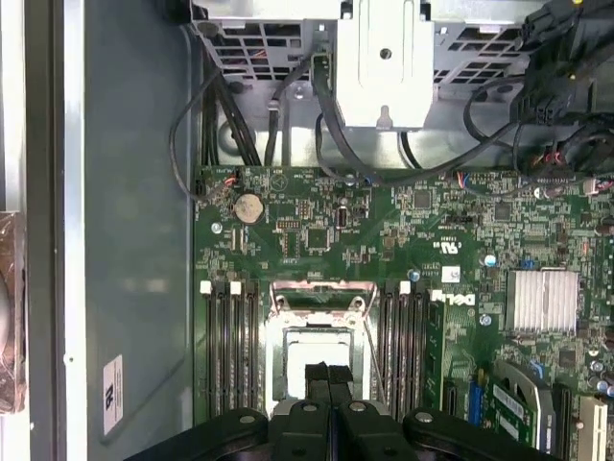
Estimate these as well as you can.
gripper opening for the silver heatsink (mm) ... 49
